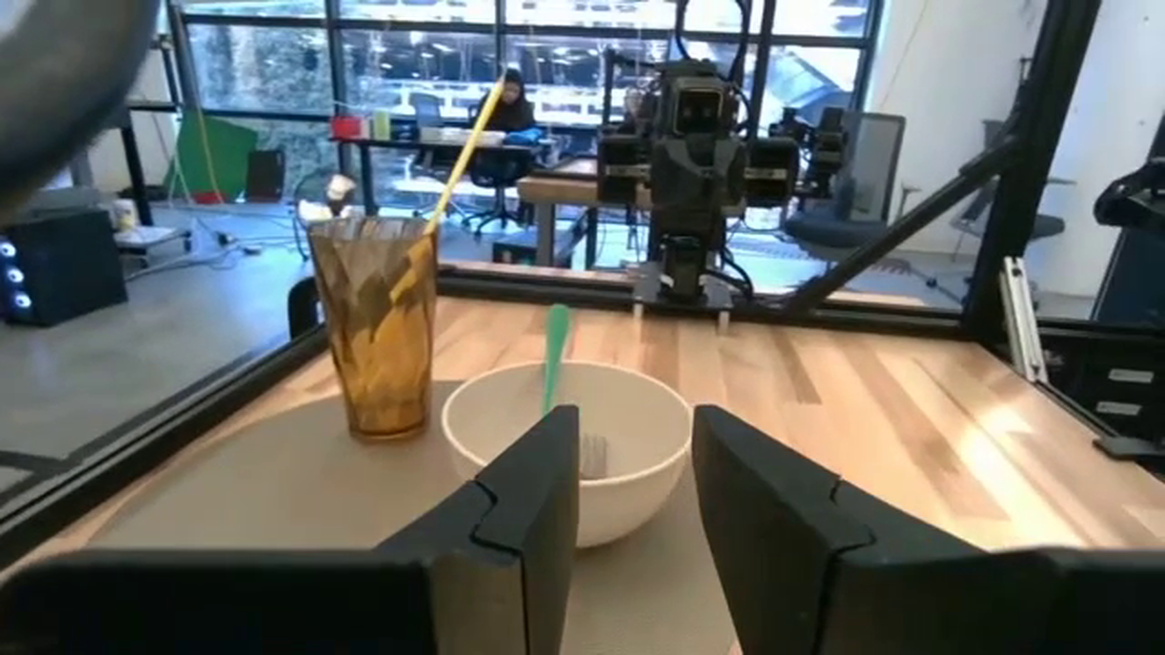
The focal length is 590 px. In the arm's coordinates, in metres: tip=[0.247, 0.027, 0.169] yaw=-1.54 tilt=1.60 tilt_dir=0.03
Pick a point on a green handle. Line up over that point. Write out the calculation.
Green handle: at (552, 344)
Going straight down, the gripper lands: below the picture
Gap right in the picture ≈ -0.035 m
Gap up in the picture ≈ 0.314 m
Picture right, in the arm's axes = (cos(yaw), sin(yaw)) = (cos(-1.54), sin(-1.54)) = (0.031, -1.000)
Picture up, in the arm's axes = (-sin(yaw), cos(yaw)) = (1.000, 0.031)
Move = gap right × picture right + gap up × picture up = -0.035 × (0.031, -1.000) + 0.314 × (1.000, 0.031) = (0.313, 0.045) m
New position = tip + move = (0.247, 0.027) + (0.313, 0.045) = (0.560, 0.072) m
Length of the move = √(0.313² + 0.045²) = 0.316 m
Lined up before the move (within 0.02 m)? 0.316 ≥ 0.02, so no
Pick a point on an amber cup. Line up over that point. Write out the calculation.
Amber cup: at (374, 253)
Going straight down, the gripper lands: below the picture
Gap right in the picture ≈ -0.151 m
Gap up in the picture ≈ 0.288 m
Picture right, in the arm's axes = (cos(yaw), sin(yaw)) = (cos(-1.54), sin(-1.54)) = (0.031, -1.000)
Picture up, in the arm's axes = (-sin(yaw), cos(yaw)) = (1.000, 0.031)
Move = gap right × picture right + gap up × picture up = -0.151 × (0.031, -1.000) + 0.288 × (1.000, 0.031) = (0.283, 0.160) m
New position = tip + move = (0.247, 0.027) + (0.283, 0.160) = (0.530, 0.187) m
Length of the move = √(0.283² + 0.160²) = 0.325 m
Lined up before the move (within 0.02 m)? 0.325 ≥ 0.02, so no
